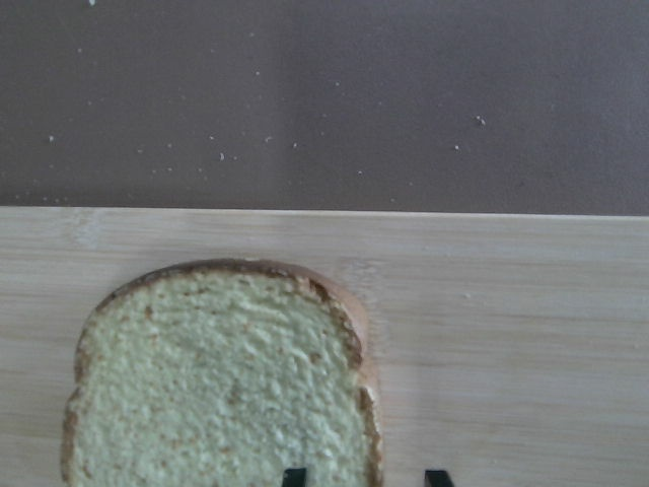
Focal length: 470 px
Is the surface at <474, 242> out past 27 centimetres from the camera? Nope.
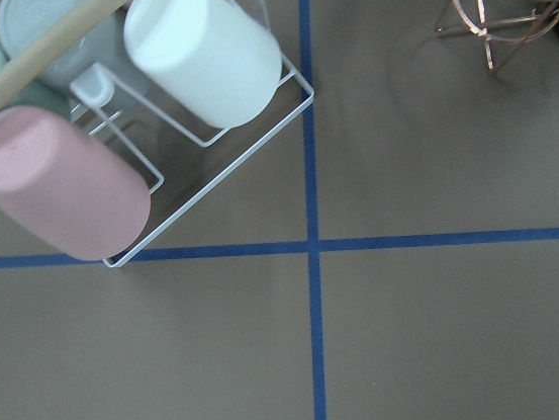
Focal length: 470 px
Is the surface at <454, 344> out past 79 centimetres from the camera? Nope.
